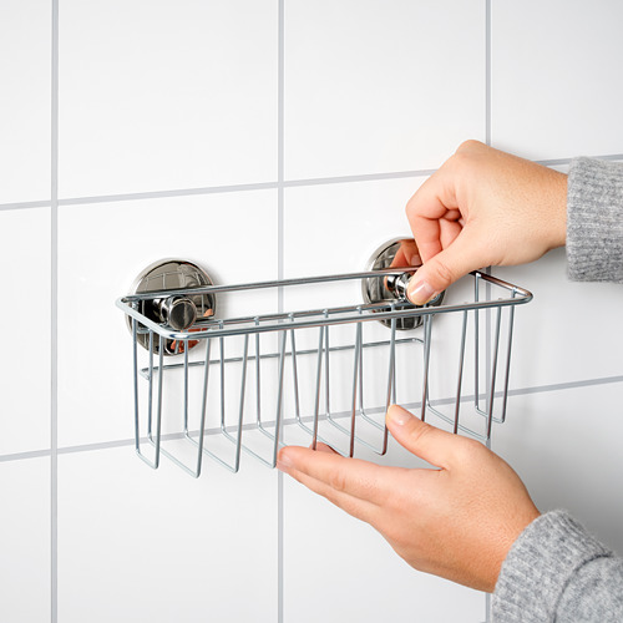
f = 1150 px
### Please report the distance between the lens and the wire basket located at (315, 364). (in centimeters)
71.7 cm

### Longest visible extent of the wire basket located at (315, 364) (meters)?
0.230 m

